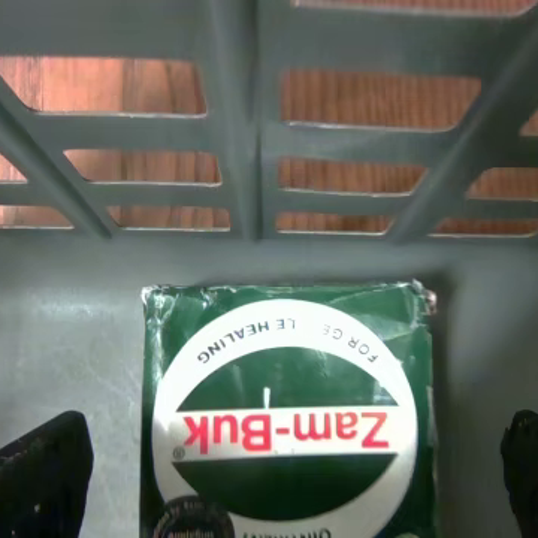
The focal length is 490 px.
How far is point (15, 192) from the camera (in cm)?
9.2
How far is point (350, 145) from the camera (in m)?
0.077
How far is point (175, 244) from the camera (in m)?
0.122
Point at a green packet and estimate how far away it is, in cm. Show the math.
Pixel: (287, 435)
Opposite edges: (144, 410), (431, 410)
Apparent span = 431 − 144 = 287 px
Real span ≈ 6.0 cm
Depth = focal length × real span ÷ apparent span = 490 × 6.0 ÷ 287 = 10.2 cm
